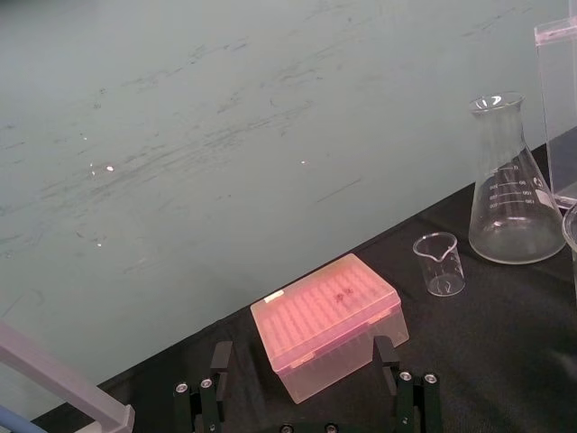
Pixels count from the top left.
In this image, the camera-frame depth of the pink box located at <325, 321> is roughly 29.5 cm.
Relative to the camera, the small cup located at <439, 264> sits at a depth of 31.4 cm.
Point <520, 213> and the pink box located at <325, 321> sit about 19.4 cm from each other.
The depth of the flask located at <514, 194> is 30.6 cm.
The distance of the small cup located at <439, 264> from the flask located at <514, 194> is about 8.8 cm.
